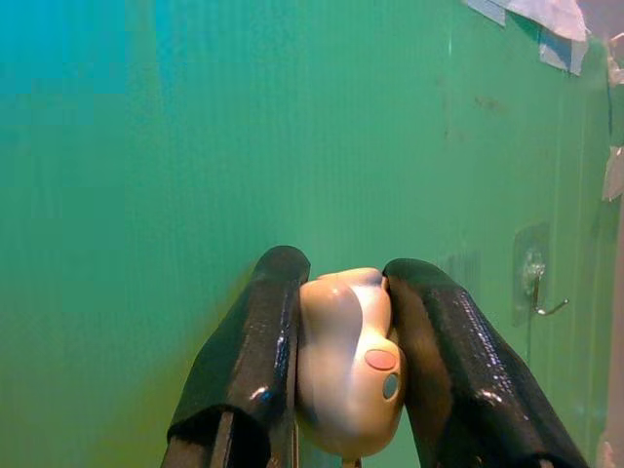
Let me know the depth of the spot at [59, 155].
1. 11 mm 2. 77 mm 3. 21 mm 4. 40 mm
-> 2
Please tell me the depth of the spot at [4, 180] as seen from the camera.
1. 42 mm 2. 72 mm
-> 2
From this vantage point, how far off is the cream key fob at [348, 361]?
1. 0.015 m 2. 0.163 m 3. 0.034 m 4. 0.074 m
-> 4
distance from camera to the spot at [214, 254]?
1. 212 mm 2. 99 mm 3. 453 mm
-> 2
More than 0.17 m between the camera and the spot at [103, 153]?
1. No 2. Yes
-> 1
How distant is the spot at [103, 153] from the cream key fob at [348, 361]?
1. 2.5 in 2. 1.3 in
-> 1
